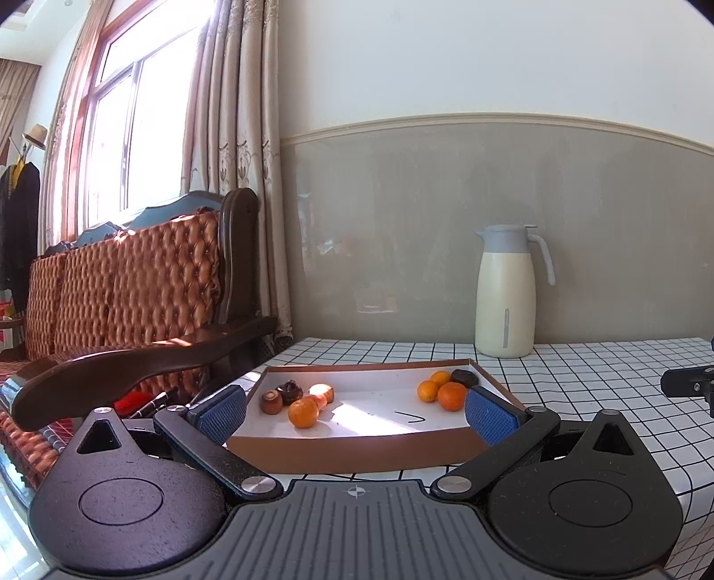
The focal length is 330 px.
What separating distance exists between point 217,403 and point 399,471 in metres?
0.27

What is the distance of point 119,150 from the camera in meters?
1.21

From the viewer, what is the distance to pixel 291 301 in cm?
92.3

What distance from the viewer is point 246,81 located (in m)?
0.77

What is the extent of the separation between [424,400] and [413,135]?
2.093 ft

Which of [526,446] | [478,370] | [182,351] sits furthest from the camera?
[182,351]

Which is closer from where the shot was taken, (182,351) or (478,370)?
(478,370)

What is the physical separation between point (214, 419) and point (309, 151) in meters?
0.88

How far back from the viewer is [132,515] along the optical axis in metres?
0.04

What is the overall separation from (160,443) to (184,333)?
75.2cm

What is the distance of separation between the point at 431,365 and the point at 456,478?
0.47 metres

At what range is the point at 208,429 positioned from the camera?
0.329 feet

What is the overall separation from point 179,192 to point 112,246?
0.30m

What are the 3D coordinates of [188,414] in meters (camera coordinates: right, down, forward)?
(-0.055, 0.035, 0.095)

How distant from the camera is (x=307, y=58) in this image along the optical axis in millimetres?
812

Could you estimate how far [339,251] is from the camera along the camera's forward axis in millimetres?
861

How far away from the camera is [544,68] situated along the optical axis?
0.62m

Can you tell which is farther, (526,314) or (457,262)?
(457,262)

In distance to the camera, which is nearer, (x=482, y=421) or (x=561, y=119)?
(x=482, y=421)

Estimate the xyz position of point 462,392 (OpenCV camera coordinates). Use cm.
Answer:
(14.6, 11.6, 43.6)

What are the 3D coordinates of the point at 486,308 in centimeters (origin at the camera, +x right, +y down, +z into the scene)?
(26.7, 0.0, 65.5)

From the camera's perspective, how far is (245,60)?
757mm

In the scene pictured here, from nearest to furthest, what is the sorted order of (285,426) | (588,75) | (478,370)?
(285,426)
(478,370)
(588,75)
